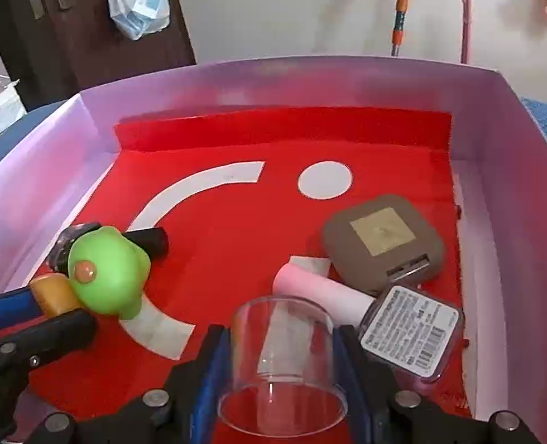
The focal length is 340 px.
how about the brown case near (383, 243), is it farther than 0.25 m from the camera
Answer:
No.
Where along the depth axis is the spot at pixel (298, 15), counting from the camera?
Answer:
1.100 m.
How much distance separates the camera from the pink bottle near (411, 327)?
Answer:
0.109 m.
How far is the spot at pixel (138, 305) from me, looking through this camera?
Answer:
0.157 m.
Which lies at the greater depth: the spot at pixel (87, 189) or the spot at pixel (360, 237)?
Answer:
The spot at pixel (87, 189).
Judging by depth only, is the spot at pixel (123, 316) nearer to the viewer than the spot at pixel (359, 407)?
Answer:
No.
What's the distance from my viewpoint to the spot at pixel (329, 319)?
Answer:
0.108 m.
